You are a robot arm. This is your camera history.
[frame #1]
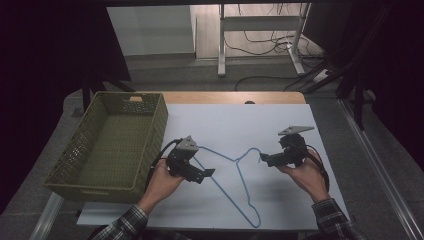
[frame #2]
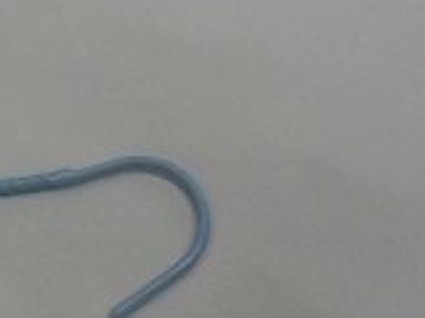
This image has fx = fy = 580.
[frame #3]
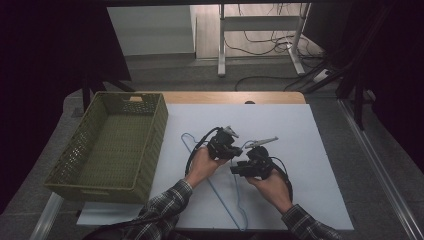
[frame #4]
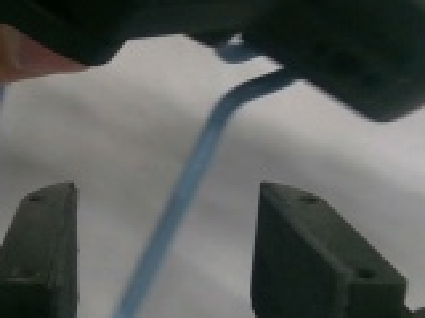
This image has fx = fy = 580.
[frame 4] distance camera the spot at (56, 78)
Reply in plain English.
The camera is 19.1 centimetres from the spot at (56, 78).
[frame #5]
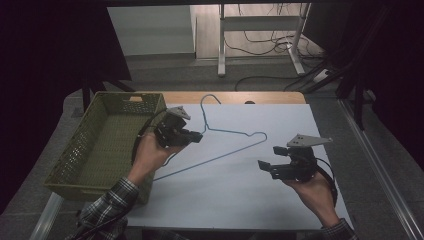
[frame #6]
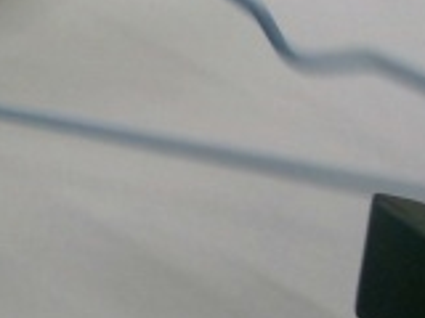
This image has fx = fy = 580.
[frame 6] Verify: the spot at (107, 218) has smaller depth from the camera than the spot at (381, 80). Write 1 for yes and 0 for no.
1
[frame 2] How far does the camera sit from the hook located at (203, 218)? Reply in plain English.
Its depth is about 20.4 centimetres.
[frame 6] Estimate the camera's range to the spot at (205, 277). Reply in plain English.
I'd estimate 27.4 centimetres.
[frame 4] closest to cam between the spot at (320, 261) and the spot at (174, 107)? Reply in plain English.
The spot at (320, 261) is nearer.
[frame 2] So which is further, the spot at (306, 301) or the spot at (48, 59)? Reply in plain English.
The spot at (48, 59) lies farther out.
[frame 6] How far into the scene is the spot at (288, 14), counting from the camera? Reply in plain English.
40.7 centimetres or so.
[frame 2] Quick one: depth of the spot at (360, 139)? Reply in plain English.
The spot at (360, 139) sits about 22.9 centimetres away.
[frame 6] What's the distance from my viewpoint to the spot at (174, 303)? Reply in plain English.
Depth: 26.5 centimetres.
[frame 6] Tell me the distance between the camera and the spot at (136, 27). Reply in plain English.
Somewhere near 40.6 centimetres.
